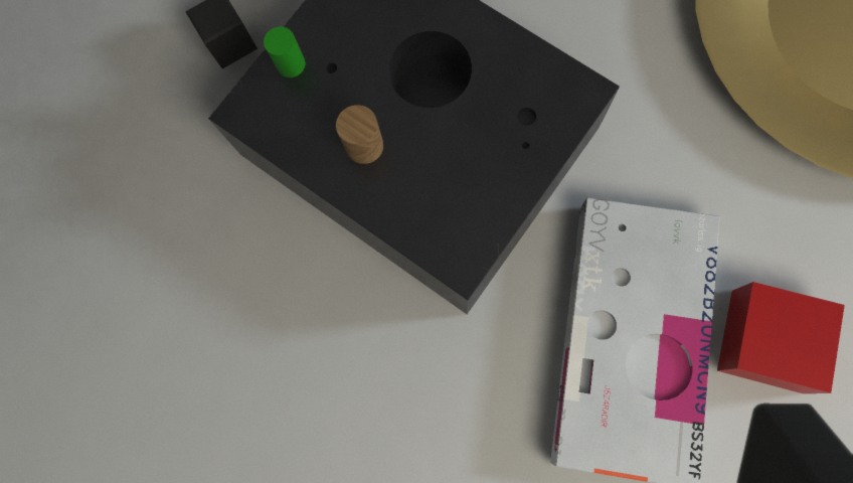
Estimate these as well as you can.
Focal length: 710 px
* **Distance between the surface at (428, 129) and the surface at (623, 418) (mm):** 188 mm
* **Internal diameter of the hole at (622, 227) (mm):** 5 mm
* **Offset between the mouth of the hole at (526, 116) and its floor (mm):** 5 mm
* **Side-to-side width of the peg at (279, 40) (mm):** 16 mm
